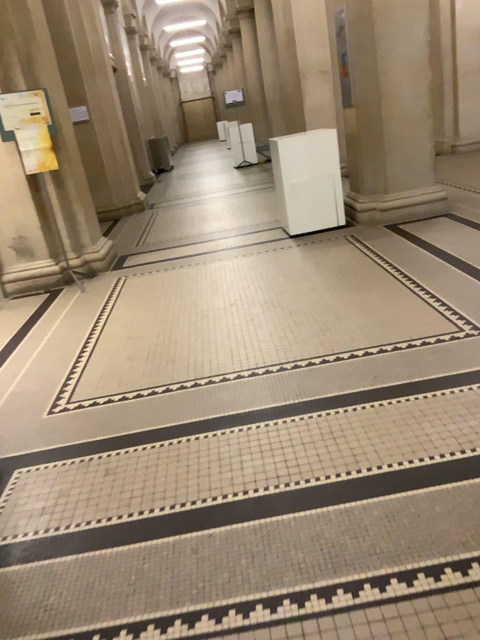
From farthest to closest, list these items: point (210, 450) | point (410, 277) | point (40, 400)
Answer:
point (410, 277) > point (40, 400) > point (210, 450)

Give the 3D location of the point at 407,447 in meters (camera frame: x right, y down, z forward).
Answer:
(0.66, 0.51, 2.10)

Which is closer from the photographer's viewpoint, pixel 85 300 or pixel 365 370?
pixel 365 370

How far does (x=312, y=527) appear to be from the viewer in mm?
1803

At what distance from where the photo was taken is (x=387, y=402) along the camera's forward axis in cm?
244

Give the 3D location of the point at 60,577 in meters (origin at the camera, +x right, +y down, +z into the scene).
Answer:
(-0.60, 0.86, 1.78)

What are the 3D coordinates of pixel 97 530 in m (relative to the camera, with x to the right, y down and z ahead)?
(-0.53, 0.78, 1.96)

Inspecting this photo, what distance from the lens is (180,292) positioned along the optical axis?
4504 mm

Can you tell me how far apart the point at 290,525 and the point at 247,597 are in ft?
1.03

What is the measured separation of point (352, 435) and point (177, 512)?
787mm

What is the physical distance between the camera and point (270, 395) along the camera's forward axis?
2674 millimetres

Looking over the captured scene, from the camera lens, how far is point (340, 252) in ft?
15.9

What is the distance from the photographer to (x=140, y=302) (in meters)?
4.43

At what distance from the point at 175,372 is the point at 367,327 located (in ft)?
3.90

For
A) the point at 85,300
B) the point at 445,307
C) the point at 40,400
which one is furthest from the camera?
the point at 85,300

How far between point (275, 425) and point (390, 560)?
35.0 inches

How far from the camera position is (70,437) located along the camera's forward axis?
2605 millimetres

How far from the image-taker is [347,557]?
1657 millimetres

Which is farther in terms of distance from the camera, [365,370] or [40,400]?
[40,400]

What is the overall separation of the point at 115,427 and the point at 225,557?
108 centimetres

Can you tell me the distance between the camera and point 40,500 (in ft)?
7.17

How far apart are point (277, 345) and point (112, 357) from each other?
1082 mm

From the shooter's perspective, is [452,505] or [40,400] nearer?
[452,505]
